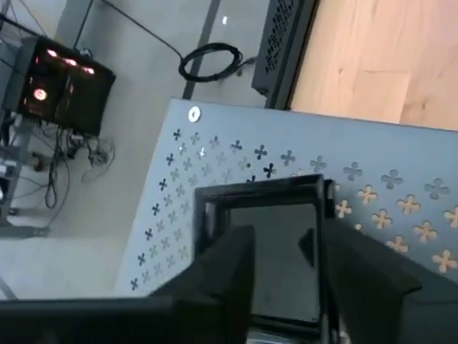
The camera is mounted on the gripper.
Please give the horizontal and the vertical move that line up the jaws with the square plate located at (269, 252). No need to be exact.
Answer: 1cm to the left and 2cm down.
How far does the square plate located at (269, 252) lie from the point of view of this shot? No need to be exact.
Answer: 13cm.
